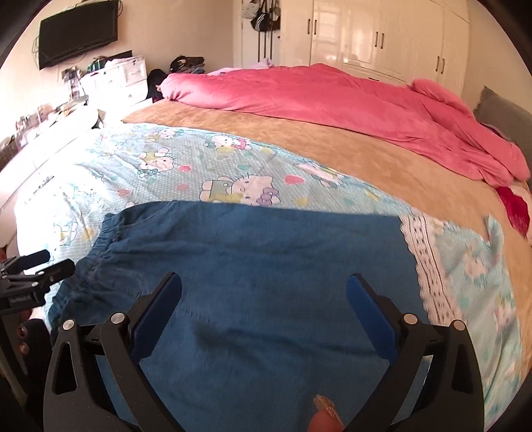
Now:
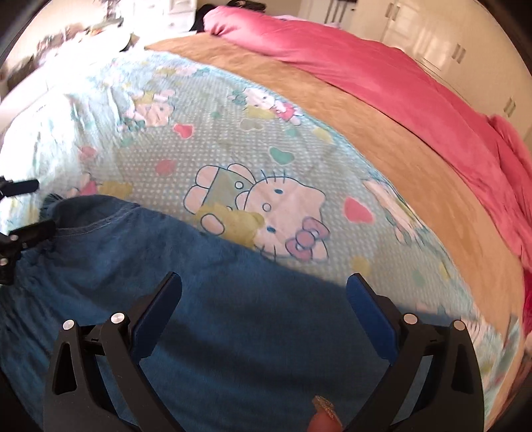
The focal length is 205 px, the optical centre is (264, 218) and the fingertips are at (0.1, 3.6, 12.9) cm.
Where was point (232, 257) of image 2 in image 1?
[231, 208]
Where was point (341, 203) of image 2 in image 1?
[283, 178]
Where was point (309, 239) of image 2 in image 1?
[268, 196]
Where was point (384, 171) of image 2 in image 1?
[310, 157]
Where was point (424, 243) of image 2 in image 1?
[347, 184]
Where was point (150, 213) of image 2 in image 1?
[185, 202]
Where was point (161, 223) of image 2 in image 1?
[192, 203]
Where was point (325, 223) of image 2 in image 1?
[275, 188]
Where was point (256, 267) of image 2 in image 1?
[243, 208]
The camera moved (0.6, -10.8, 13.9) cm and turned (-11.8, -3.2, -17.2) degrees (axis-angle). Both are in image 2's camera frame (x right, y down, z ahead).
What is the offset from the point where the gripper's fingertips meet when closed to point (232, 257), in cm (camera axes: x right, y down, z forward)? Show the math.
Same point in image 1: (231, 208)
Lens distortion: small
Without the rotation = (231, 208) rotated by (11.8, 3.2, 17.2) degrees = (253, 157)
Shift in y = 157 - 257 = -100 px
Pixels from centre = 157 - 218 = -61 px
Depth = (focal length * move down - pixels from centre * move ahead) / shift = (205 * (-10.8) - (-61) * 13.9) / (-100) = (-2214 - (-847.9)) / (-100) = -1366.1 / (-100) = 13.7 cm
Right of the camera = (x - centre x) * depth / focal length = (232 - 264) * 13.7 / 205 = -2.1 cm
Down from the camera = (y - centre y) * depth / focal length = (257 - 218) * 13.7 / 205 = 2.6 cm
Offset = (right, down, depth) - fingertips = (-2.1, 2.6, 13.7) - (0.1, 3.6, 12.9) = (-2.2, -1.0, 0.8) cm
If I closed now, would that point be between the fingertips? maybe
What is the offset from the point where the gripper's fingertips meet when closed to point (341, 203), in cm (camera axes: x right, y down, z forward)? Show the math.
Same point in image 1: (283, 178)
Lens distortion: small
Without the rotation = (283, 178) rotated by (11.8, 3.2, 17.2) degrees = (314, 142)
Shift in y = 142 - 203 = -61 px
Pixels from centre = 142 - 218 = -76 px
Depth = (focal length * move down - pixels from centre * move ahead) / shift = (205 * (-10.8) - (-76) * 13.9) / (-61) = (-2214 - (-1056.4)) / (-61) = -1157.6 / (-61) = 19.0 cm
Right of the camera ~ 7.6 cm
Down from the camera ~ -1.5 cm
Offset = (right, down, depth) - fingertips = (7.6, -1.5, 19.0) - (0.1, 3.6, 12.9) = (7.5, -5.1, 6.1) cm
If I closed now, would that point be between the fingertips? no
